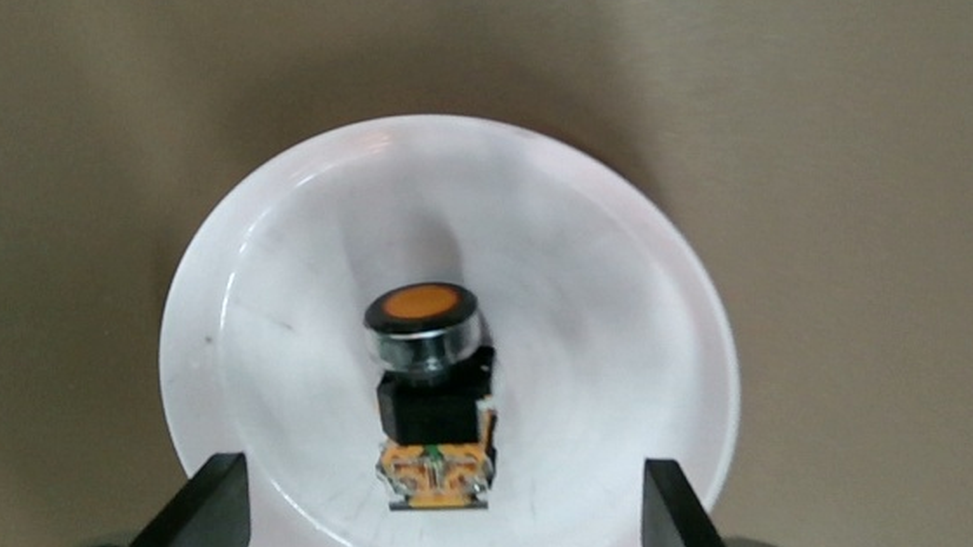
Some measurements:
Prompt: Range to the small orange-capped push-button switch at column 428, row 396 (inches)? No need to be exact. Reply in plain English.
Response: Close to 8 in.

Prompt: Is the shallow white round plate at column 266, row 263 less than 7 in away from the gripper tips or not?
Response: Yes.

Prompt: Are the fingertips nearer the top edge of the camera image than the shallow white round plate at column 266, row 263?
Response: No.

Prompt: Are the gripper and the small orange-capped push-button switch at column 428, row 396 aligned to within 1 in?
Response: Yes.

